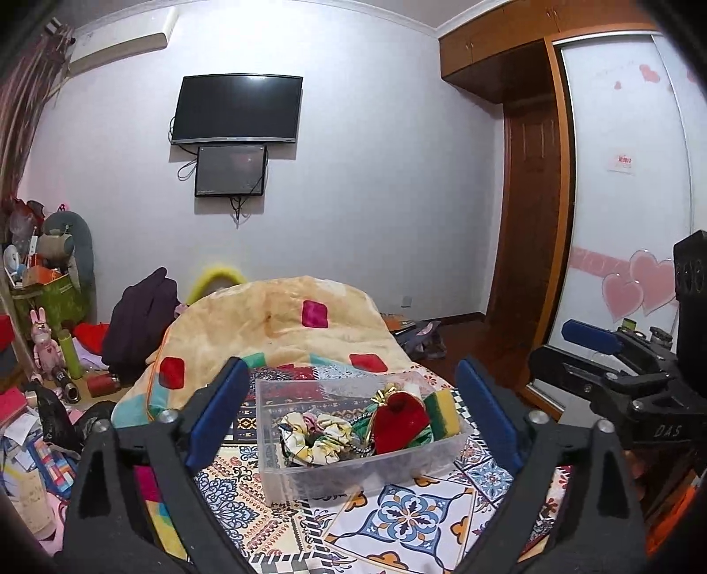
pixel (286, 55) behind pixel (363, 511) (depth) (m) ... 0.98
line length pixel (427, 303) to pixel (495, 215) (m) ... 1.02
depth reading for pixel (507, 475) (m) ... 0.27
